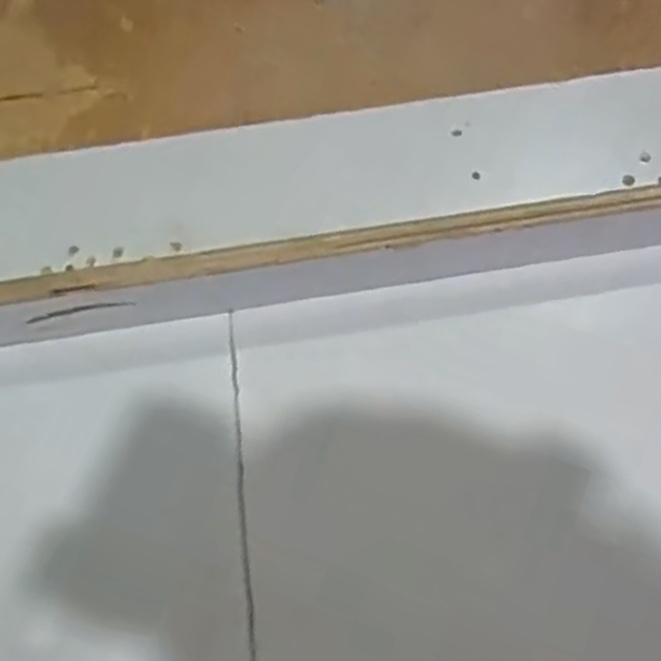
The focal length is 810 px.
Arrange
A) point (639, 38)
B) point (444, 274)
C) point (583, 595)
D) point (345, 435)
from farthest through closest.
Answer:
point (639, 38), point (444, 274), point (345, 435), point (583, 595)

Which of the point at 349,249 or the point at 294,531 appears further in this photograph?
the point at 349,249

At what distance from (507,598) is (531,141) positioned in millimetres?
290

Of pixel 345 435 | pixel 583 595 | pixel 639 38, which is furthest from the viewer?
pixel 639 38

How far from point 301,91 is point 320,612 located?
38.3cm

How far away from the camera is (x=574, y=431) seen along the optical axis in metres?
0.43

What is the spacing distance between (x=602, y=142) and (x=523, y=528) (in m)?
0.26

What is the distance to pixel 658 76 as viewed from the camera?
1.747 feet

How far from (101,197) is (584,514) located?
13.88 inches

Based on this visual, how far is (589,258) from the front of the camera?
1.537 ft

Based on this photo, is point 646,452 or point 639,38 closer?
point 646,452

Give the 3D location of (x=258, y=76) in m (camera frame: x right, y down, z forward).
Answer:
(-0.051, -0.188, 0.617)

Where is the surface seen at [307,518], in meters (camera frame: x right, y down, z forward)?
(-0.011, 0.098, 0.420)

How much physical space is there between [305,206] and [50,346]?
0.18m

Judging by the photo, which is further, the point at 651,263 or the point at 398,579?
the point at 651,263

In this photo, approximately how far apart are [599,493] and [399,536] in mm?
108

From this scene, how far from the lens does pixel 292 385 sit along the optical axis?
17.87 inches

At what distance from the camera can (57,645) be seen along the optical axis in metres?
0.40

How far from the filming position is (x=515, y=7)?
617 mm

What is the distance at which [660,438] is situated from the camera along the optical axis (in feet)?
1.39

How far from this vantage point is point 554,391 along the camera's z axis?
442 mm

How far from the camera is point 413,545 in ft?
1.35

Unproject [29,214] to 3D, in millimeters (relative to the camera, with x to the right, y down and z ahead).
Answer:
(-186, -72, 531)
